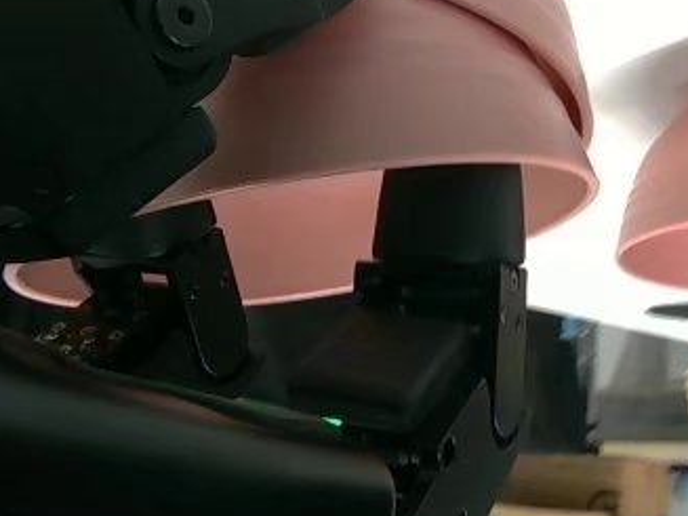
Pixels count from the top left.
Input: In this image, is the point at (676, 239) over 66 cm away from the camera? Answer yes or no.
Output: No
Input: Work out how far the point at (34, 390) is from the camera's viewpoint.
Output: 7.4 cm
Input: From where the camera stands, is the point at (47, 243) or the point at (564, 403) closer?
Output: The point at (47, 243)
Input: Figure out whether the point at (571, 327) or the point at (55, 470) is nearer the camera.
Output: The point at (55, 470)
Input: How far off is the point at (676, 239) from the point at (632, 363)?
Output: 163.6 cm
